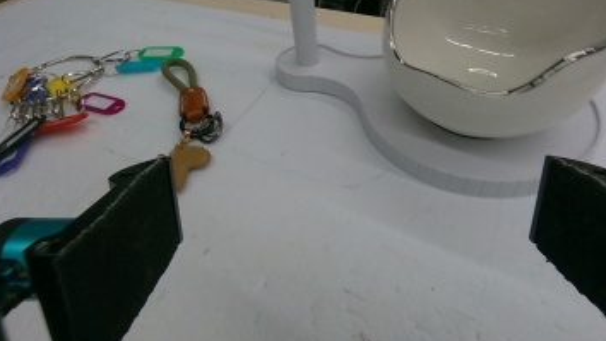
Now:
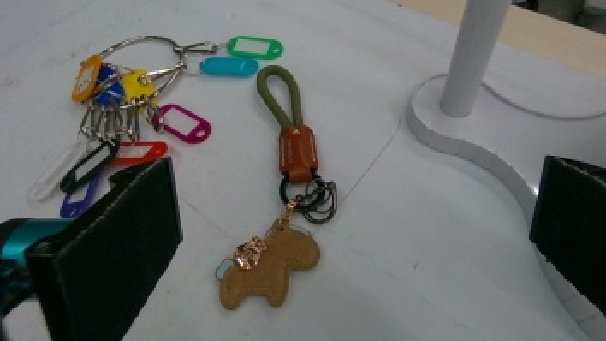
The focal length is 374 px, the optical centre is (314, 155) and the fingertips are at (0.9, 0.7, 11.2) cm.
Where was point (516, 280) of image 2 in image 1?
[352, 149]
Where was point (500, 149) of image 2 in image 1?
[338, 78]
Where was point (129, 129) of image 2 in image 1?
[54, 109]
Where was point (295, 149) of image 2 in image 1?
[191, 100]
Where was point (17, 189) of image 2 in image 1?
out of view
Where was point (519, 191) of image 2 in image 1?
[352, 100]
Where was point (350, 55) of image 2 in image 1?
[234, 49]
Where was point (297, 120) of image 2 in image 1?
[192, 86]
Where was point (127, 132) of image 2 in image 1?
[52, 114]
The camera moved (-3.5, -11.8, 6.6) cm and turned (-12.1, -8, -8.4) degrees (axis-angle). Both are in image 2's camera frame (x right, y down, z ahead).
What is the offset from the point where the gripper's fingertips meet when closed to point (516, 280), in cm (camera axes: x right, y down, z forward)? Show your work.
Match in image 1: (352, 149)
Lens distortion: small
Without the rotation = (352, 149) rotated by (12.1, 8, 8.4) degrees = (414, 77)
Parallax in y = 77 - 280 = -203 px
Pixels from centre = 77 - 155 = -78 px
Depth = (focal length * move down - pixels from centre * move ahead) / parallax = (374 * (-11.8) - (-78) * 6.6) / (-203) = (-4413.2 - (-514.8)) / (-203) = -3898.4 / (-203) = 19.2 cm
Right of the camera = (x - centre x) * depth / focal length = (516 - 314) * 19.2 / 374 = 10.4 cm
Down from the camera = (y - centre y) * depth / focal length = (280 - 155) * 19.2 / 374 = 6.4 cm
Offset = (right, down, depth) - fingertips = (10.4, 6.4, 19.2) - (0.9, 0.7, 11.2) = (9.5, 5.7, 8.0) cm
Between the fingers? no
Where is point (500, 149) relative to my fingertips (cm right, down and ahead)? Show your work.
Match in image 1: (338, 78)
Lens distortion: small
Without the rotation = (338, 78) rotated by (12.1, 8, 8.4) degrees = (413, -3)
Parallax in y = -3 - 149 = -152 px
Pixels from centre = -3 - 155 = -158 px
Depth = (focal length * move down - pixels from centre * move ahead) / parallax = (374 * (-11.8) - (-158) * 6.6) / (-152) = (-4413.2 - (-1042.8)) / (-152) = -3370.4 / (-152) = 22.2 cm
Right of the camera = (x - centre x) * depth / focal length = (500 - 314) * 22.2 / 374 = 11.0 cm
Down from the camera = (y - centre y) * depth / focal length = (149 - 155) * 22.2 / 374 = -0.4 cm
Offset = (right, down, depth) - fingertips = (11.0, -0.4, 22.2) - (0.9, 0.7, 11.2) = (10.1, -1.1, 11.0) cm
Between the fingers? no
